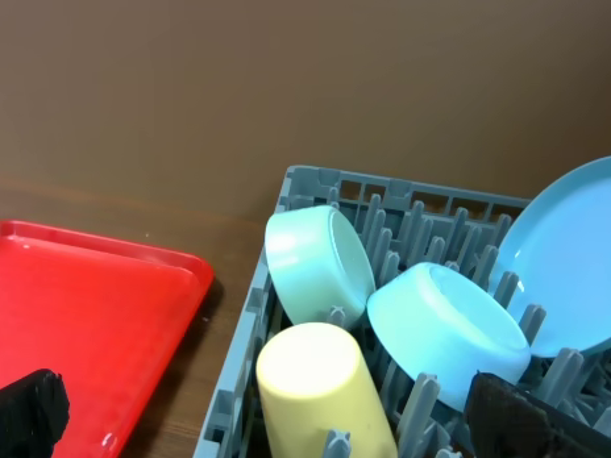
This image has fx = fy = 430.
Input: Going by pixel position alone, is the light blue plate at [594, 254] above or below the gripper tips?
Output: above
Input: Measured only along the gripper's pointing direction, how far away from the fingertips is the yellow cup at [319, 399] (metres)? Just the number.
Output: 0.086
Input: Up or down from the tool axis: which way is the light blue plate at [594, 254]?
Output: down
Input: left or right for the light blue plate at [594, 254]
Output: right
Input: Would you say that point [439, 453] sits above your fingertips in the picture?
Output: no
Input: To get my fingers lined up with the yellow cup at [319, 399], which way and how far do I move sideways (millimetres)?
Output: 26 right
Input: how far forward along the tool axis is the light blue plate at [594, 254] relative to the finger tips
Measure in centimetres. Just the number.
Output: 25.0
